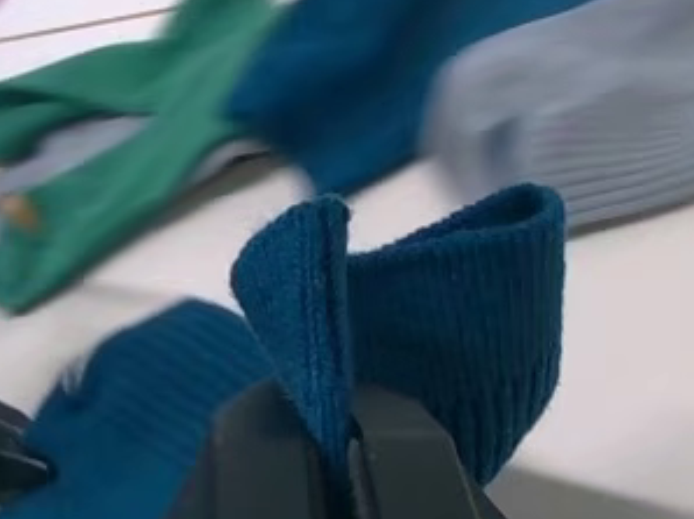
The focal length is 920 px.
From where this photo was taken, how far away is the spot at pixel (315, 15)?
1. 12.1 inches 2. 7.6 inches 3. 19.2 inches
1
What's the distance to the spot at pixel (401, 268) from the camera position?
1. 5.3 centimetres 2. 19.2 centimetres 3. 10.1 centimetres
3
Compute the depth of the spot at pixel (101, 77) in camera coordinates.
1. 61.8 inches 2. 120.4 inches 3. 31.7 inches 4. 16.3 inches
4
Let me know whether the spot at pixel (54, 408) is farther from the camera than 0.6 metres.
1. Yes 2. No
2
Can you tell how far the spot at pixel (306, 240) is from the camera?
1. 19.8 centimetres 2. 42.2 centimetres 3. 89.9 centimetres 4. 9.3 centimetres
4
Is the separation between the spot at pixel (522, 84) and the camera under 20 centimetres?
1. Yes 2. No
2
